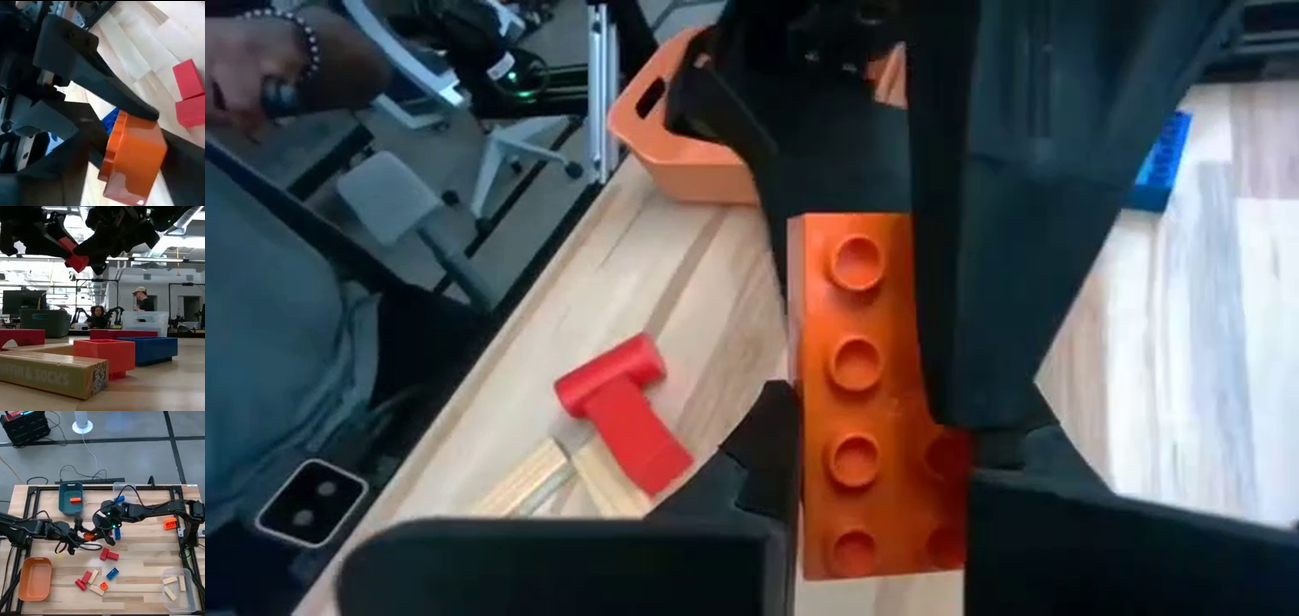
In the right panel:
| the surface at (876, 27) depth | 125 mm |
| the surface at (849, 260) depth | 90 mm |
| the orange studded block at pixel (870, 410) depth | 91 mm |
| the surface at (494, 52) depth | 617 mm |
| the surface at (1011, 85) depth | 65 mm |
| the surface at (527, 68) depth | 643 mm |
